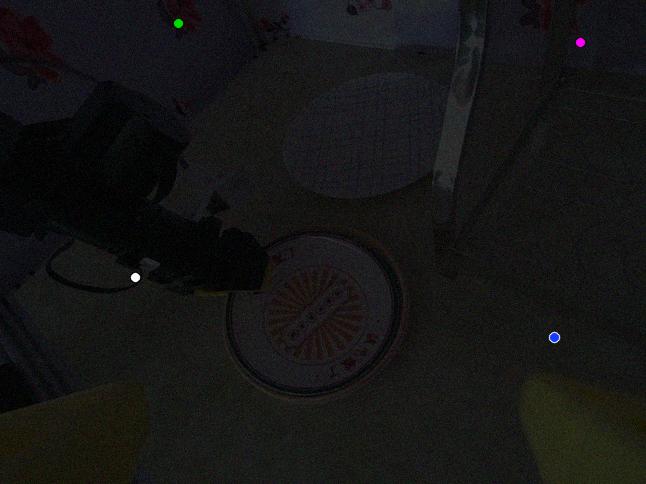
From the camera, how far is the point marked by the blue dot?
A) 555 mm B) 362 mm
B
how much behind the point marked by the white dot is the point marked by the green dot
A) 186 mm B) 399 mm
A
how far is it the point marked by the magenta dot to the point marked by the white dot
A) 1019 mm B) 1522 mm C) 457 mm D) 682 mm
D
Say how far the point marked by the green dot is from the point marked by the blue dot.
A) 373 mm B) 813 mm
B
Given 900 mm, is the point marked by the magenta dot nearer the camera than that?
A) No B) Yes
B
